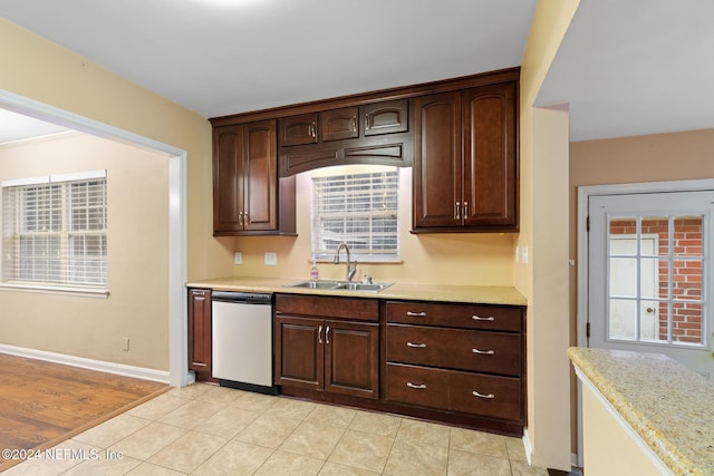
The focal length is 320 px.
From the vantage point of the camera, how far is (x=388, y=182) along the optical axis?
307 cm

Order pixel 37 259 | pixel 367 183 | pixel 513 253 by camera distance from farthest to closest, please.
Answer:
pixel 37 259 > pixel 367 183 > pixel 513 253

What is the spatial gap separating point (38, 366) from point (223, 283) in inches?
95.2

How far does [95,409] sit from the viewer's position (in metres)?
2.55

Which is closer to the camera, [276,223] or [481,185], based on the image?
[481,185]

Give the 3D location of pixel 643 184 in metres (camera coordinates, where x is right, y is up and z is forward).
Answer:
(2.10, 0.39, 2.37)

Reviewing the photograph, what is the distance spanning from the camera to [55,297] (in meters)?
3.59

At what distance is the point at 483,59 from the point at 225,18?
1.63 m

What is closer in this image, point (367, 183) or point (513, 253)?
point (513, 253)

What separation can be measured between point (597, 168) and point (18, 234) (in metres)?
6.16

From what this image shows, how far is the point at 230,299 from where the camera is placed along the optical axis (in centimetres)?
281

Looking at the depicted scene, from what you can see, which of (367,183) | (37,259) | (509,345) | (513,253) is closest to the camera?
(509,345)

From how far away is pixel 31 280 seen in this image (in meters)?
3.85

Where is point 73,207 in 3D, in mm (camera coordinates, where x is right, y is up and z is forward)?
(-3164, 336, 3594)

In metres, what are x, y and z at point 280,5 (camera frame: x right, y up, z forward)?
(-0.40, 1.24, 1.71)

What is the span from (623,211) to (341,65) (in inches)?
92.9

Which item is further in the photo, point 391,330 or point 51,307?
point 51,307

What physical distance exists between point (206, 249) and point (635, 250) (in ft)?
12.1

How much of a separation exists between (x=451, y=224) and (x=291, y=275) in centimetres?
173

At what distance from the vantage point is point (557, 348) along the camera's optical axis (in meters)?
1.85

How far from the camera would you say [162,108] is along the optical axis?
2775mm

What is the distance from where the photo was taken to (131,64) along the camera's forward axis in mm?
2268

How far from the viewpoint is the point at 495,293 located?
233 centimetres
